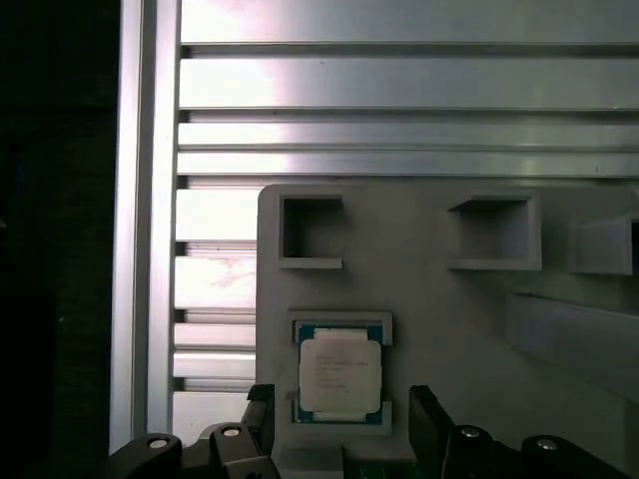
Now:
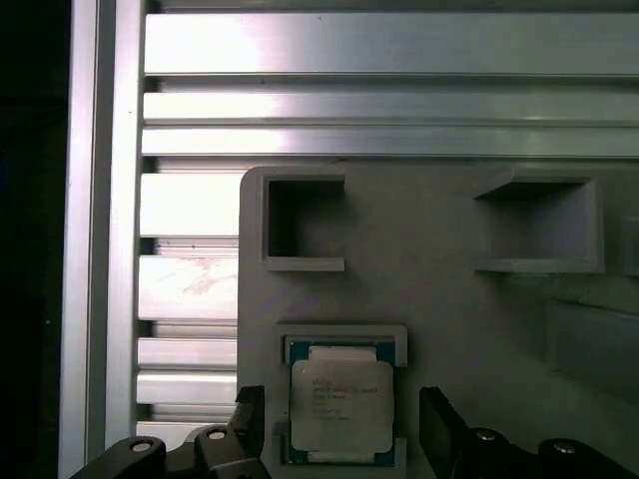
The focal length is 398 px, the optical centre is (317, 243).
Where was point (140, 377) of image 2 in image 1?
[176, 356]
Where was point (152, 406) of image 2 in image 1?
[185, 379]
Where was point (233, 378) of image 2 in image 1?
[252, 356]
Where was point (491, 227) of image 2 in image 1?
[461, 233]
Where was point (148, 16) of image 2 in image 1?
[182, 61]
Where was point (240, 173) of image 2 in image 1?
[257, 189]
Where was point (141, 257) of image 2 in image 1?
[176, 258]
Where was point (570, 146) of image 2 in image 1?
[527, 167]
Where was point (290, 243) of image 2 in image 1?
[297, 245]
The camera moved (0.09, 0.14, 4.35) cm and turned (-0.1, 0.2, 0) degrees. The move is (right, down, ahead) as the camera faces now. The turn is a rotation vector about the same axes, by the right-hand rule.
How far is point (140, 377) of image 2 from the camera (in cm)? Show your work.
In image 1: (176, 356)
Lens distortion: small
Without the rotation = (176, 356) rotated by (0.1, -0.2, 0) degrees = (175, 355)
Parallax in x = 175 − 140 = 35 px
Pixels from centre = 175 − 317 = -142 px
Depth = (focal length × move right − pixels from centre × move ahead) ÷ parallax = (398 × 0.09 − (-142) × 4.35) ÷ 35 = (35.82 − (-617.7)) ÷ 35 = 653.52 ÷ 35 = 18.7 cm
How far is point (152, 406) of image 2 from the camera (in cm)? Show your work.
In image 1: (185, 379)
Lens distortion: small
Without the rotation = (185, 379) rotated by (0.1, -0.2, 0) degrees = (184, 378)
Parallax in x = 184 − 152 = 32 px
Pixels from centre = 184 − 317 = -133 px
Depth = (focal length × move right − pixels from centre × move ahead) ÷ parallax = (398 × 0.09 − (-133) × 4.35) ÷ 32 = (35.82 − (-578.55)) ÷ 32 = 614.37 ÷ 32 = 19.2 cm
